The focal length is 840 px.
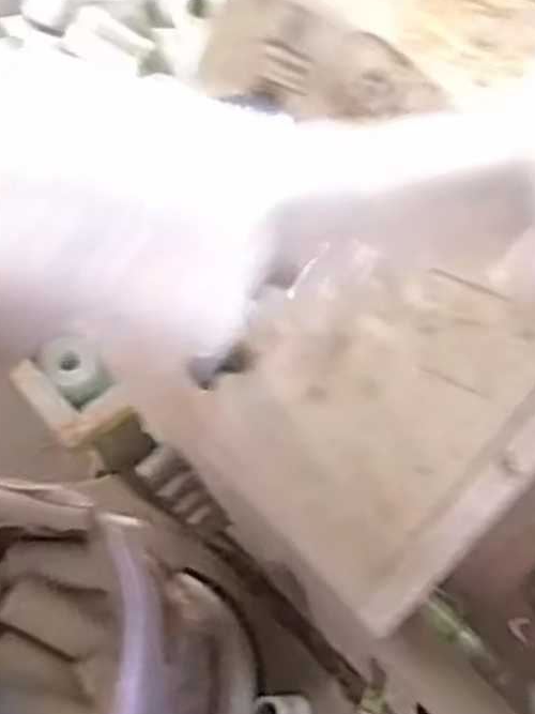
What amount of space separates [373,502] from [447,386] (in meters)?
0.102

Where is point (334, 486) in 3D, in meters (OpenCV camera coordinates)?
(0.047, 0.084, 0.559)

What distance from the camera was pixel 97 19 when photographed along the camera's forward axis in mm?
1238

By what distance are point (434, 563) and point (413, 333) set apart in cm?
15.4

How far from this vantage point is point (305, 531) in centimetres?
58.2

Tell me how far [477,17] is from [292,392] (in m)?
0.259

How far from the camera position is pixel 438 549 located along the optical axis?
0.534 m

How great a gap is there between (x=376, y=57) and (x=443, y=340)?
0.542 feet

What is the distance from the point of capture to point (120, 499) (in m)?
1.267

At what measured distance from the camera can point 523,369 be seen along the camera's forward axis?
455mm

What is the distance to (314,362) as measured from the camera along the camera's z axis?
21.36 inches

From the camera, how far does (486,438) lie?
48.4 cm

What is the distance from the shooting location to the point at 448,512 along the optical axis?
0.520 m

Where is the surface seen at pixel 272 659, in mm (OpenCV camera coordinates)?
(14, 393, 1135)

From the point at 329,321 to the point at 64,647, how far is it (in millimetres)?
425

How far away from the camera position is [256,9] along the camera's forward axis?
493 mm

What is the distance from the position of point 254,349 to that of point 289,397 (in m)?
0.040

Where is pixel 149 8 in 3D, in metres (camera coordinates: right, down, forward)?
(-0.172, -0.526, 1.262)
